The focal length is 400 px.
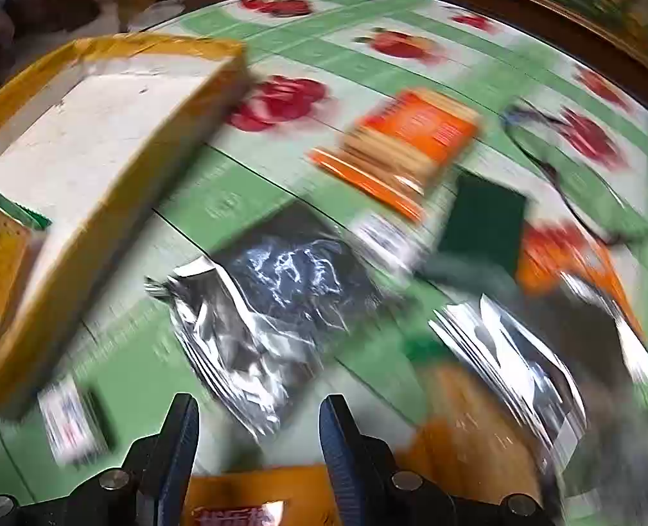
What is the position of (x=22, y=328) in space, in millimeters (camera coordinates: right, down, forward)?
(-120, 24, 122)

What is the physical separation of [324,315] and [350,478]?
74 millimetres

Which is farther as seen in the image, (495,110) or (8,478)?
(495,110)

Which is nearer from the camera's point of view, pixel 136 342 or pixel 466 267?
pixel 136 342

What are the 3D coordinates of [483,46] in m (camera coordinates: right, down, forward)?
(0.202, -0.260, 0.396)

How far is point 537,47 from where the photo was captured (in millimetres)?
430

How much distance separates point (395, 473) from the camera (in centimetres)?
7.9

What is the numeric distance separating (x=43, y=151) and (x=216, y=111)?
0.474ft

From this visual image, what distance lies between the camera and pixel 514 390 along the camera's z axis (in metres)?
0.122

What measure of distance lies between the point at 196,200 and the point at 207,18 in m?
0.326

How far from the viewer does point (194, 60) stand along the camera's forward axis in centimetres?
28.7

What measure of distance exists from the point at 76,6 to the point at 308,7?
3.648 m

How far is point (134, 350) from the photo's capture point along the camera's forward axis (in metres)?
0.155

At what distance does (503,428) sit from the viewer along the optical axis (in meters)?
0.125

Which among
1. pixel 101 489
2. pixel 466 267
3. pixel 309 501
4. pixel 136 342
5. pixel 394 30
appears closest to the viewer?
pixel 101 489

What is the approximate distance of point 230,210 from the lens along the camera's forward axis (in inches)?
8.18

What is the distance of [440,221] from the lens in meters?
0.209

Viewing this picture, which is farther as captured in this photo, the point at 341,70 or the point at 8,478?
the point at 341,70

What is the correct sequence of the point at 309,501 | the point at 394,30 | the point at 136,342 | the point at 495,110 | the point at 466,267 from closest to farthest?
1. the point at 309,501
2. the point at 136,342
3. the point at 466,267
4. the point at 495,110
5. the point at 394,30

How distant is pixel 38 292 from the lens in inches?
5.16

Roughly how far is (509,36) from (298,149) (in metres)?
0.426

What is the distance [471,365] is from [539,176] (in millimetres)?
182

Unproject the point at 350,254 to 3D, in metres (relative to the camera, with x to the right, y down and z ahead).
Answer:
(0.011, -0.004, 0.163)
